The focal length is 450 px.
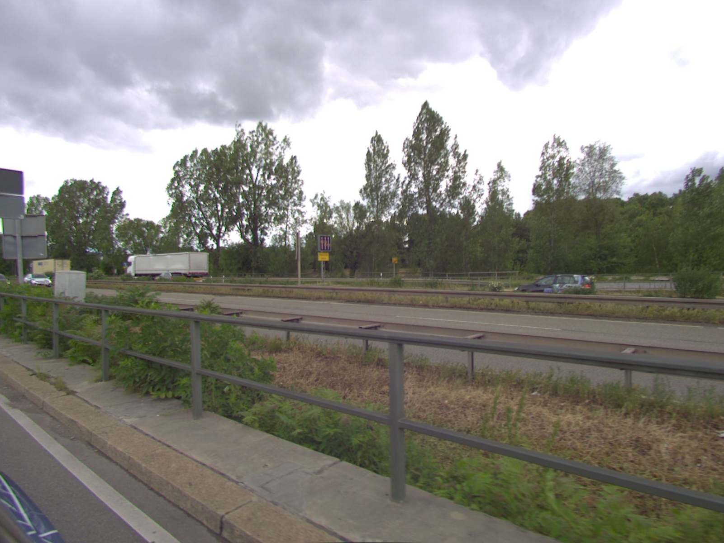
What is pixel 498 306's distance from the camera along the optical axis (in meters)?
18.2

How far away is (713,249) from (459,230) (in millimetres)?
25842

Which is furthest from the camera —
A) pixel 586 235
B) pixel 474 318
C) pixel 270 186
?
pixel 270 186

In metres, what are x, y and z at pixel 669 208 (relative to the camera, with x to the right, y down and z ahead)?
(30.64, -6.11, 44.40)

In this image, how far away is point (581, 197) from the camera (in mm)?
40340

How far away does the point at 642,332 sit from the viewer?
1236 cm

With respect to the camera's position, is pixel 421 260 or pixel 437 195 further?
pixel 421 260

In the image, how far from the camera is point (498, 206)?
49023mm

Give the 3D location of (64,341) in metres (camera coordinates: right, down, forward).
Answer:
(-5.34, 1.23, 8.21)

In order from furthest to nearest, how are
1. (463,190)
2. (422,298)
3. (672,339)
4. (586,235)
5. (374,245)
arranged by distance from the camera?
(374,245) > (463,190) > (586,235) > (422,298) > (672,339)

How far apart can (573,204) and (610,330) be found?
1323 inches

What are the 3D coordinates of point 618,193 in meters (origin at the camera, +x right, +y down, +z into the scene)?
(24.20, -7.13, 42.20)

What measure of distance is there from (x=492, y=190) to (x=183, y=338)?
4327cm

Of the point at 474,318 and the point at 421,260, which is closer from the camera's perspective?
the point at 474,318

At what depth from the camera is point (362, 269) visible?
212 feet

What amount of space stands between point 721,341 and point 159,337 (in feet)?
44.2

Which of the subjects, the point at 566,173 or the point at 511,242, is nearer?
the point at 566,173

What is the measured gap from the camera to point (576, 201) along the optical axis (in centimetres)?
4451

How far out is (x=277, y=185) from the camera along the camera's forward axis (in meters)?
66.9

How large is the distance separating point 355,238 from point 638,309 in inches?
1785

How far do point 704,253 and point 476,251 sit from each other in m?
20.7

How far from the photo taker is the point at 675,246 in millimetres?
38678

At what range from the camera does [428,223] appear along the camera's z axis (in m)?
51.9
